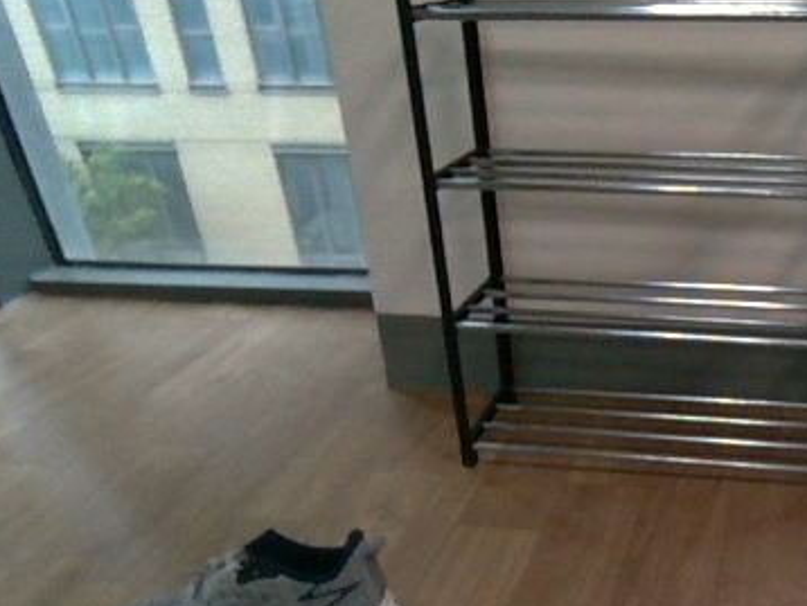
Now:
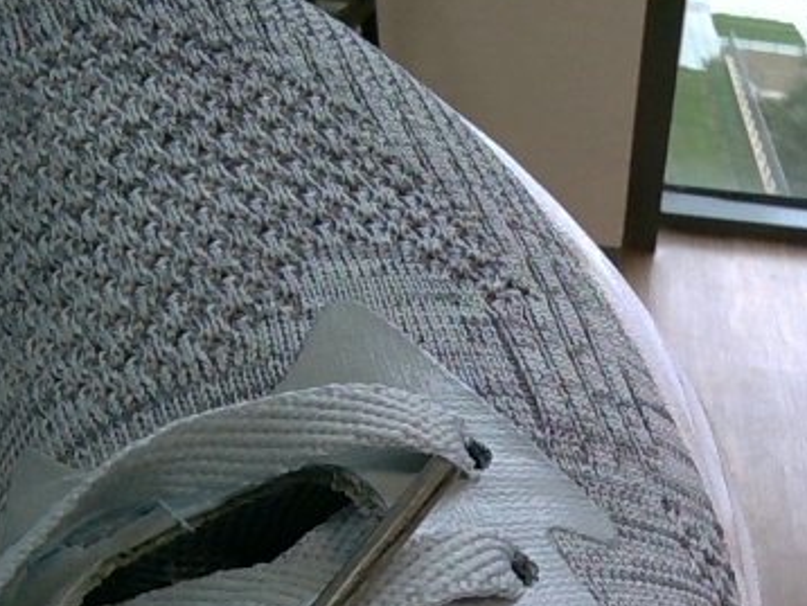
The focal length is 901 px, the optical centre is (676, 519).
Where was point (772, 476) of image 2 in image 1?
out of view
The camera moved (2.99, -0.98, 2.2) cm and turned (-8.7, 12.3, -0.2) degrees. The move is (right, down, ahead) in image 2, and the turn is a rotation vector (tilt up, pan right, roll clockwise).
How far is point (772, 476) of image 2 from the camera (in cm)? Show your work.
Same point in image 1: out of view, so can't triangulate
Depth by eye ≈ 96.8 cm
